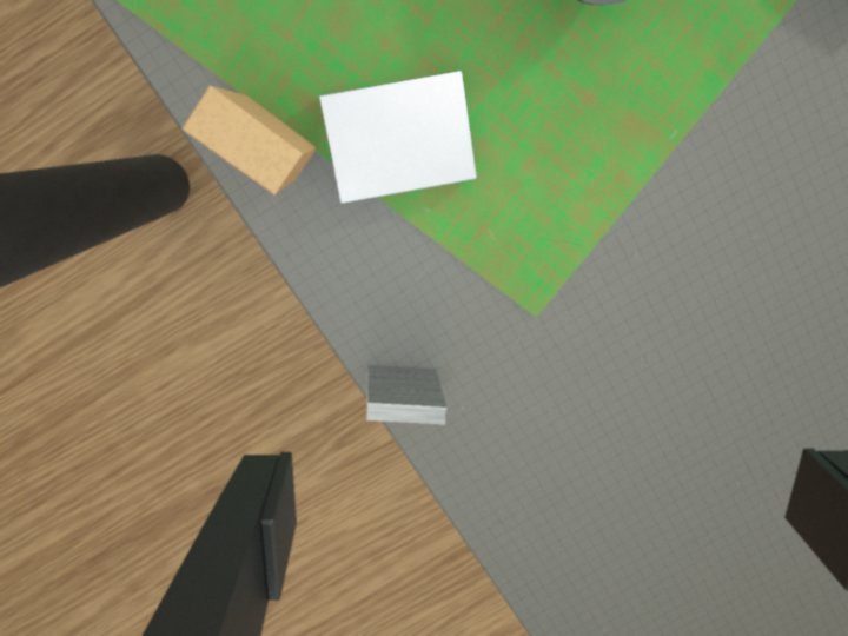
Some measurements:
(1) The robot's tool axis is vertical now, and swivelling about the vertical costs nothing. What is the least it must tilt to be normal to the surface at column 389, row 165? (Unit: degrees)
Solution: 0
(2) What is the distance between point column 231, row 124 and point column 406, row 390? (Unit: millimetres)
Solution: 195
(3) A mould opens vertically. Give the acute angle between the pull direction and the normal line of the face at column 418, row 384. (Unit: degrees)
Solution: 90
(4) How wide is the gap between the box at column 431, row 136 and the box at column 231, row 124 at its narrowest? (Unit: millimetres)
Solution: 9
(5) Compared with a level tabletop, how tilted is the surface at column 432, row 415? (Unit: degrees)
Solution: 0
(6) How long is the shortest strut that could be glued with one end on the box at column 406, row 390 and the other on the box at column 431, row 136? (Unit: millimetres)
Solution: 116
